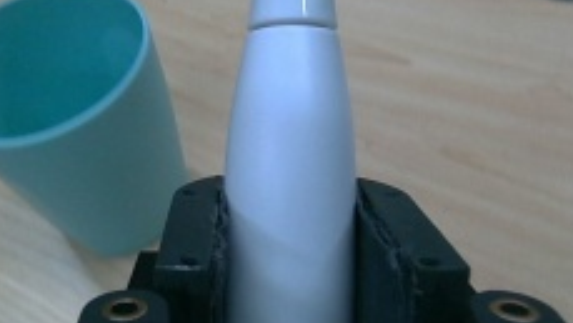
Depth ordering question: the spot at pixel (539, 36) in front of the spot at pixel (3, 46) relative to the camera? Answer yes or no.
no
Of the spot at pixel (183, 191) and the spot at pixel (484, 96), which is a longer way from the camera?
the spot at pixel (484, 96)
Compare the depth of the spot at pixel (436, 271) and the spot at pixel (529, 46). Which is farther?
the spot at pixel (529, 46)
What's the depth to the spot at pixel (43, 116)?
25.7 centimeters
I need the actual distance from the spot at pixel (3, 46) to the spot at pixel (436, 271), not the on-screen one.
21.9 centimeters
